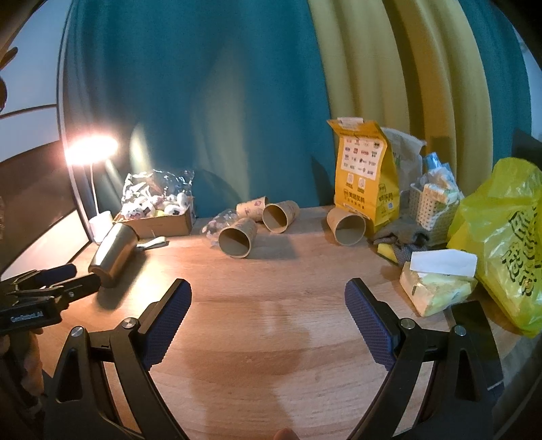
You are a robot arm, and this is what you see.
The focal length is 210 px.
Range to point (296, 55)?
~42.6 cm
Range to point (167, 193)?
~55.6 cm
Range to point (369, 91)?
~44.2 cm
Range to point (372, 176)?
~37.4 cm
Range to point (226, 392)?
~18.2 cm
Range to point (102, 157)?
~47.0 cm
